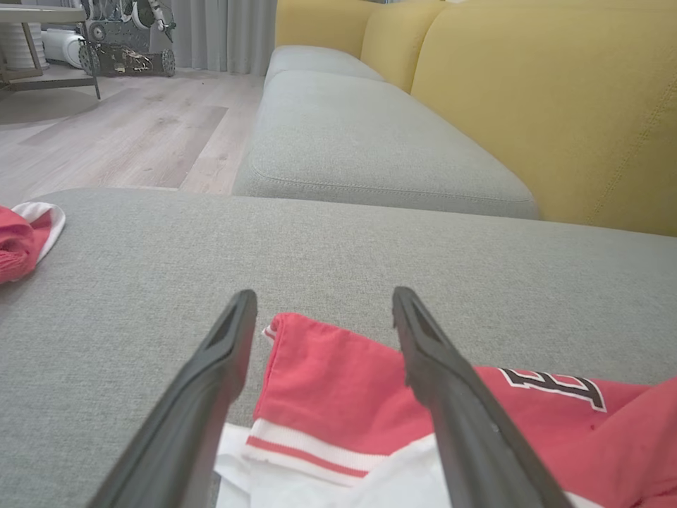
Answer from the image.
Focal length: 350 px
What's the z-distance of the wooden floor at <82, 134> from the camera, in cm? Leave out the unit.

150.5

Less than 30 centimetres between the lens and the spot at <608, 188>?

No.

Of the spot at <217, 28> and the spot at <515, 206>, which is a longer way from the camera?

spot at <217, 28>

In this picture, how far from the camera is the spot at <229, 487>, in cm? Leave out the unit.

15.1

